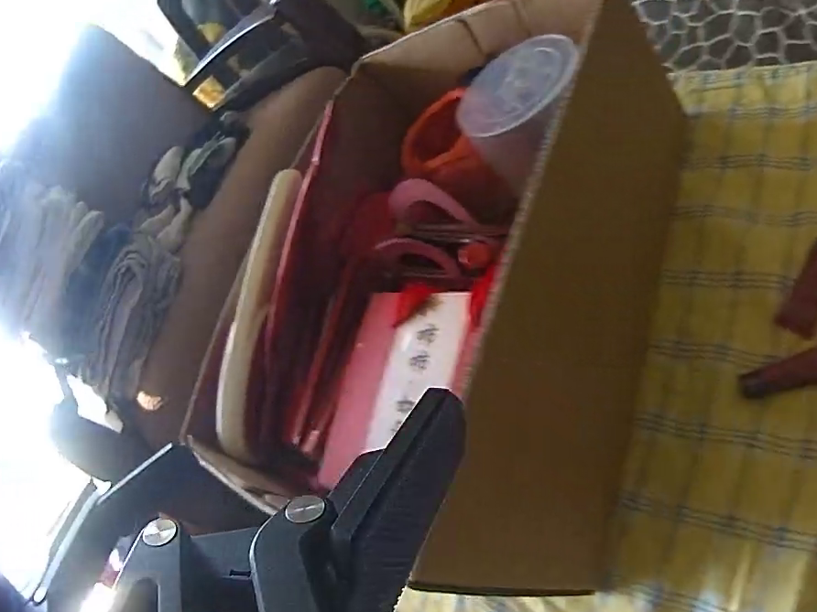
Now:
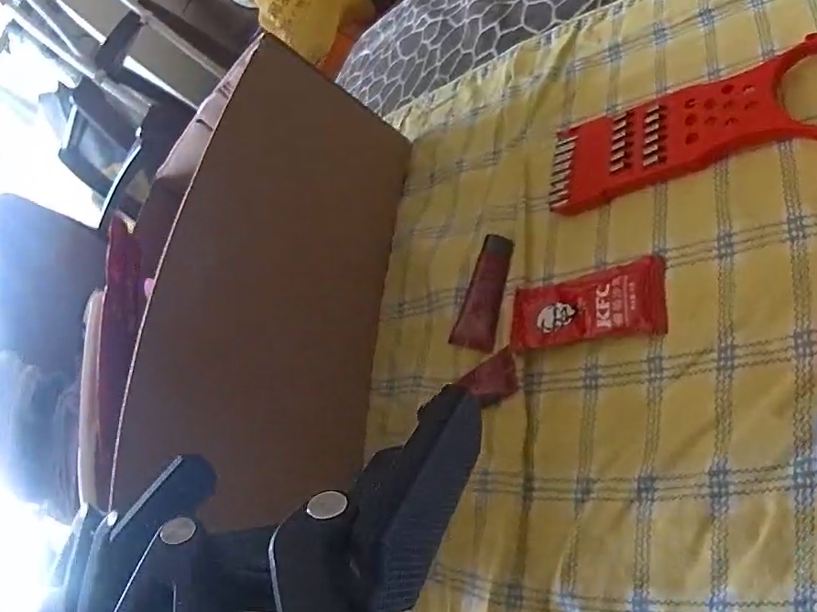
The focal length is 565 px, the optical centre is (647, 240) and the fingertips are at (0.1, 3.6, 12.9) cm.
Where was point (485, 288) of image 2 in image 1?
out of view
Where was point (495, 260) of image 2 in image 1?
out of view
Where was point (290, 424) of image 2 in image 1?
[600, 371]
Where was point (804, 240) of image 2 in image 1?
out of view
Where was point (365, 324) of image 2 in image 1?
[653, 283]
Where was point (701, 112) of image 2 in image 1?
out of view
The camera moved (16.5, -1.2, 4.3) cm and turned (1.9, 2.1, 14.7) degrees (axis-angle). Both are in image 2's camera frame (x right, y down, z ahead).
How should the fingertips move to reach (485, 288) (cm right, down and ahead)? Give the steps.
In image 1: out of view, so can't triangulate
Estimated depth ≈ 26.4 cm
Right of the camera ≈ -7.8 cm
Down from the camera ≈ 2.3 cm
Offset = (right, down, depth) − fingertips = (-7.8, 2.3, 26.4) − (0.1, 3.6, 12.9) = (-7.9, -1.3, 13.5) cm
Is that point where the fingertips would close? no
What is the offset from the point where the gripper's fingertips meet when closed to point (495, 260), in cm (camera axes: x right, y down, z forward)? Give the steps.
In image 1: out of view, so can't triangulate
Estimated depth ≈ 26.9 cm
Right of the camera ≈ -7.5 cm
Down from the camera ≈ 1.0 cm
Offset = (right, down, depth) − fingertips = (-7.5, 1.0, 26.9) − (0.1, 3.6, 12.9) = (-7.6, -2.6, 14.0) cm
Is that point where the fingertips would close? no
